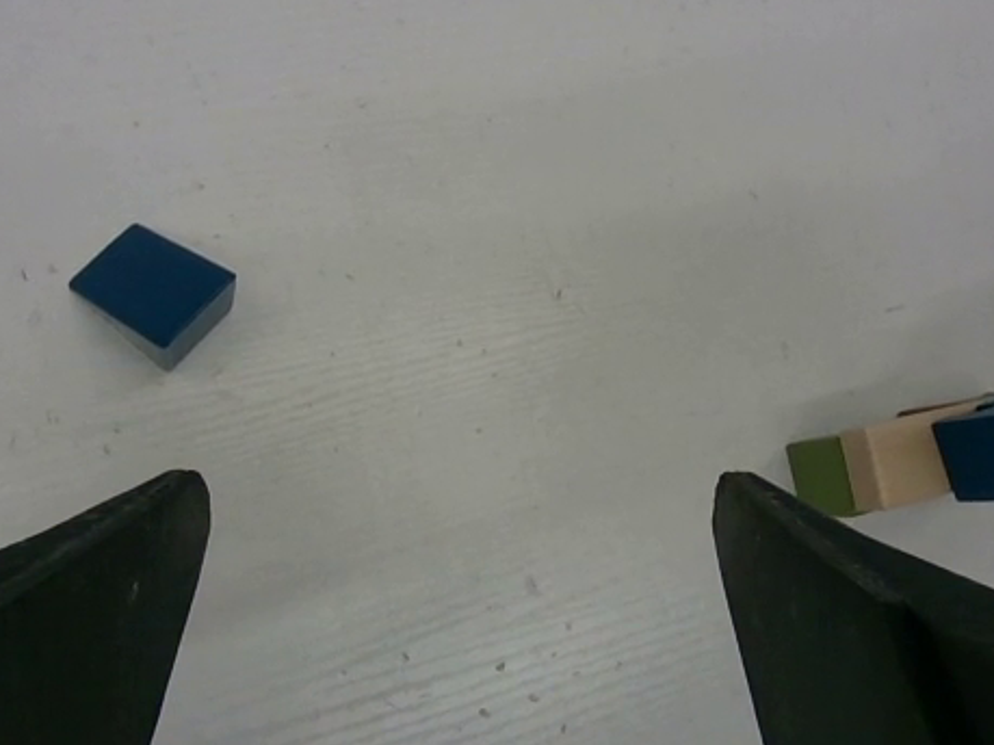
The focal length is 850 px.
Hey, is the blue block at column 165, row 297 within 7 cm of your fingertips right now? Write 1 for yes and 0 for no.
0
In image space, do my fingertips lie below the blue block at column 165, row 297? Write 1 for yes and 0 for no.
1
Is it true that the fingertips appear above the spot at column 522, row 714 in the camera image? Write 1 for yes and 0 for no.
1
